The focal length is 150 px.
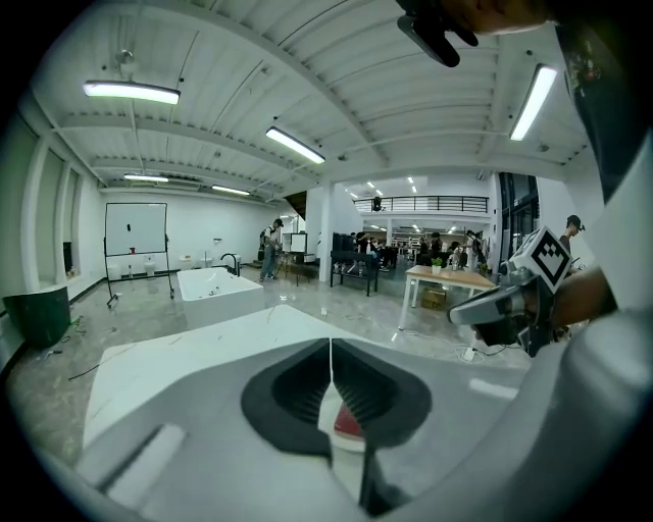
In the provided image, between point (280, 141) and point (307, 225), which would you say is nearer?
point (280, 141)

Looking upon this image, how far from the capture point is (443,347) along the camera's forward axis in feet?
4.675

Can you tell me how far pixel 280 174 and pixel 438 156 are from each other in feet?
12.657

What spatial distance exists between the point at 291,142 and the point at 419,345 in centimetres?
337.1

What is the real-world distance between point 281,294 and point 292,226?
3449 millimetres

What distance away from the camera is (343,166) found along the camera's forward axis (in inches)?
137.60

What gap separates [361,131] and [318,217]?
282.0 cm

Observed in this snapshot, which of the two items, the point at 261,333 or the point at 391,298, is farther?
the point at 391,298

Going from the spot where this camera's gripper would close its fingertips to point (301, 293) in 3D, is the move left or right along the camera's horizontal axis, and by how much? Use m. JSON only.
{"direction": "left", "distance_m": 0.573}

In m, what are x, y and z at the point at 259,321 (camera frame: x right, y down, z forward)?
(-0.257, 0.224, 0.529)

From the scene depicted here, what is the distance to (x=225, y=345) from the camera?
1.209 ft

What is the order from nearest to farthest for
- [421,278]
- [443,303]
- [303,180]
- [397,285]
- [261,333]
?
[261,333] → [421,278] → [443,303] → [397,285] → [303,180]

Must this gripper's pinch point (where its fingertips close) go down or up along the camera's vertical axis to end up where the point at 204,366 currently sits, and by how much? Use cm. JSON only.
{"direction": "down", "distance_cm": 20.1}

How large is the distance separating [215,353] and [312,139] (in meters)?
3.329

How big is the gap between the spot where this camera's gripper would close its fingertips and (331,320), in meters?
2.147

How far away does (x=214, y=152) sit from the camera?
2.568 m

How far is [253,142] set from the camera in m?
2.449

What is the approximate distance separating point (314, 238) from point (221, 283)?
121.52 inches

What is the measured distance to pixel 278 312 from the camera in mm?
614

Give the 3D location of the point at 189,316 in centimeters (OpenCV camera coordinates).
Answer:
(-116.3, 45.7, 98.9)

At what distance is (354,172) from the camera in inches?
131.80

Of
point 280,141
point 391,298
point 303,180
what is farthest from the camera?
point 303,180

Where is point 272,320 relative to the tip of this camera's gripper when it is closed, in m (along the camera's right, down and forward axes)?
(-0.217, 0.169, 0.433)

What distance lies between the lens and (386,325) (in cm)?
199.2

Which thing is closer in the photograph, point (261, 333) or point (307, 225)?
point (261, 333)

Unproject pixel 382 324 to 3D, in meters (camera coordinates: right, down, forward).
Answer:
(0.759, 0.885, 2.017)

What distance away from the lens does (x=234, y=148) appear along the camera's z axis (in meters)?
2.293
